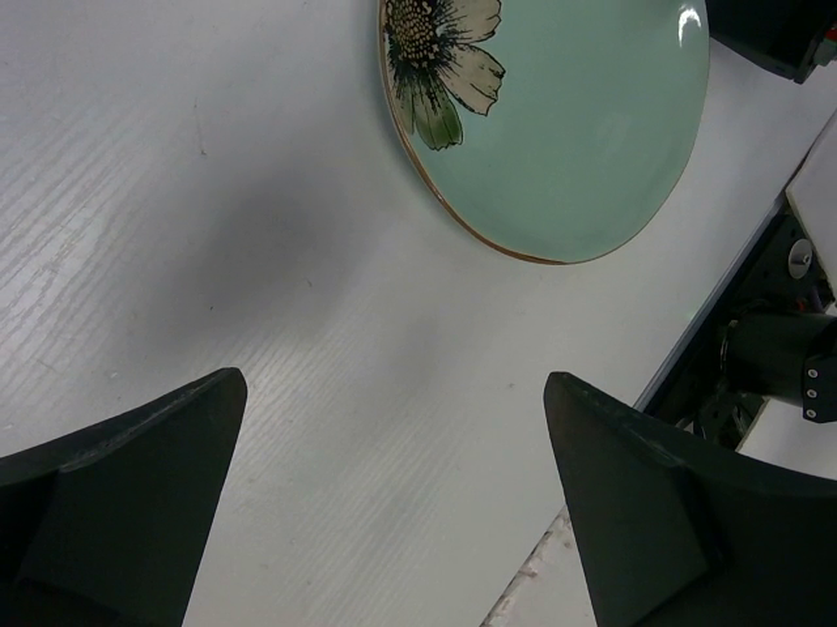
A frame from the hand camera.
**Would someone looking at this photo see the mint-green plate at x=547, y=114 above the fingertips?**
Yes.

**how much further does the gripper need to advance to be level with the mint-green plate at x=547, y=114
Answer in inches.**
Roughly 6.4 in ahead of the tips.

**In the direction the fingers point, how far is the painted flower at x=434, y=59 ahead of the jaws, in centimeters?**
15.2 cm forward.

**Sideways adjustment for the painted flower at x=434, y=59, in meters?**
0.014 m to the right, more or less.

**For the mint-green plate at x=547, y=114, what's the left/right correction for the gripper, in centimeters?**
Around 7.2 cm to the right.

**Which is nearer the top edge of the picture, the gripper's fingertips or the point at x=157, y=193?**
The point at x=157, y=193 is nearer the top of the picture than the gripper's fingertips.

